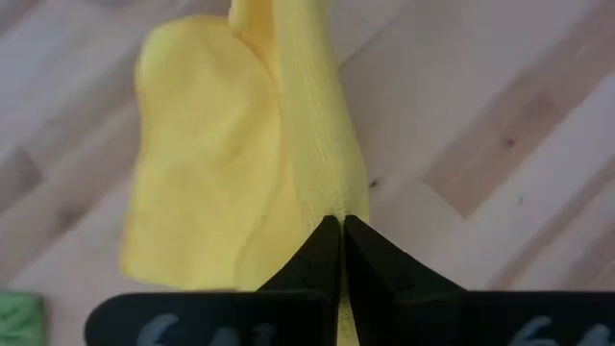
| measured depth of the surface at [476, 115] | 20.4 cm |
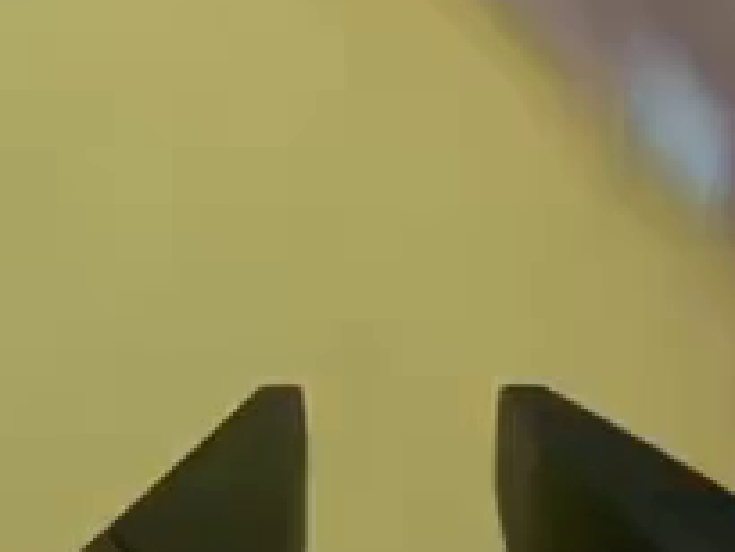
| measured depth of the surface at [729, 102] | 21.6 cm |
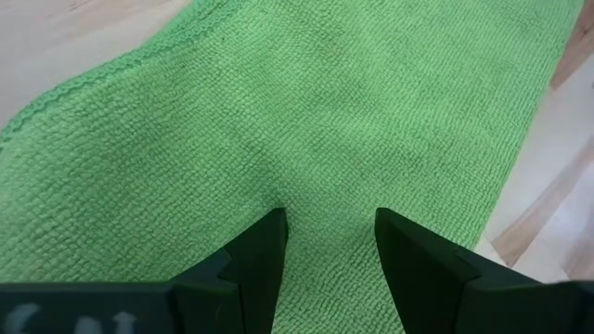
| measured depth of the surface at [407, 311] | 8.0 cm |
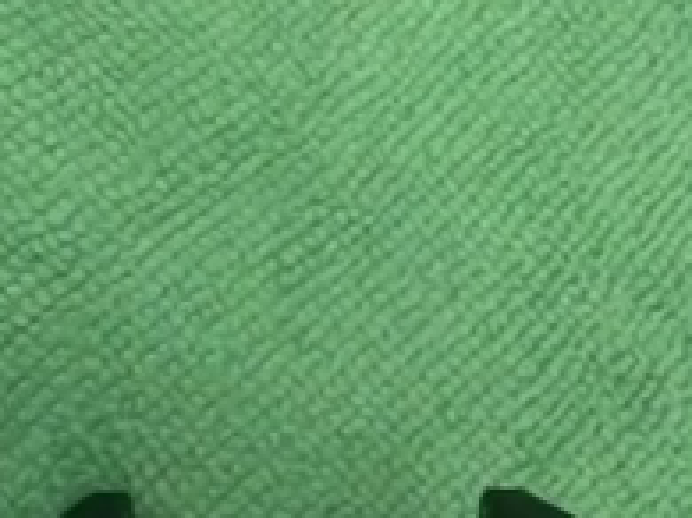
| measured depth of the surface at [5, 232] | 10.3 cm |
